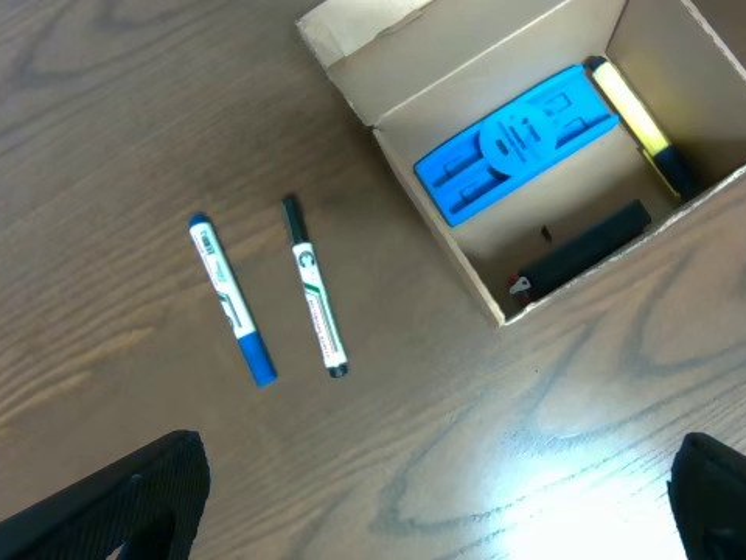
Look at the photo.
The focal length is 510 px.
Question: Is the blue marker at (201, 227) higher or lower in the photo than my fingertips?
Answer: higher

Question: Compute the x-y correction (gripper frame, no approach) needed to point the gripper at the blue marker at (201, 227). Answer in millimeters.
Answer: 176 millimeters left, 59 millimeters down

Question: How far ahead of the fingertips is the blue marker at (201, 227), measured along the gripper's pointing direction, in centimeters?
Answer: approx. 28.7 centimeters

